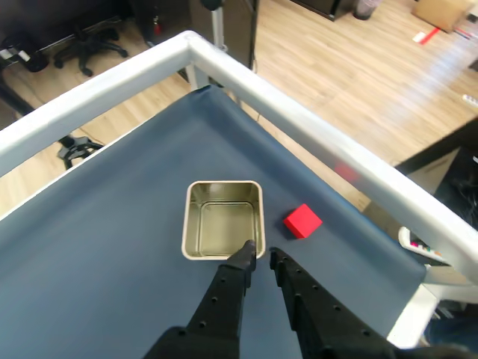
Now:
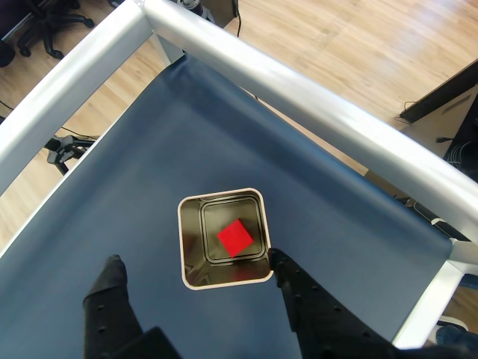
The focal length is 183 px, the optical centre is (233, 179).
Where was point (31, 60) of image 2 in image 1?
[62, 72]
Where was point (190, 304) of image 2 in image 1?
[175, 302]
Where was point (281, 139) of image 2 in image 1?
[280, 159]
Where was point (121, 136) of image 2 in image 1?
[144, 136]
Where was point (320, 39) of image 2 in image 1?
[319, 99]
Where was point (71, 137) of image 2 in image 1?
[86, 138]
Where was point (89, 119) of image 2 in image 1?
[101, 129]
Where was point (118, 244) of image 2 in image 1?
[117, 231]
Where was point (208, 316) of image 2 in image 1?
[190, 318]
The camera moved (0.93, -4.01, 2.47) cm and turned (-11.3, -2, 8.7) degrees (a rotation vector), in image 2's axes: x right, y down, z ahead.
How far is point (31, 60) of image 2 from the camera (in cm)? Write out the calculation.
Same point in image 1: (62, 72)
Lens distortion: too large to triangulate
Depth ≈ 109.8 cm
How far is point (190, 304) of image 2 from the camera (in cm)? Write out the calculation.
Same point in image 1: (175, 302)
Lens distortion: small
Without the rotation = (175, 302) rotated by (11.3, 2, -8.7) degrees = (202, 260)
Disparity in y = 260 − 304 = -44 px
Pixels from centre = 260 − 179 = 81 px
Depth = (focal length × move down − pixels from centre × move ahead) ÷ disparity = (183 × (-4.01) − 81 × 2.47) ÷ (-44) = (-733.83 − 200.07) ÷ (-44) = -933.9 ÷ (-44) = 21.2 cm
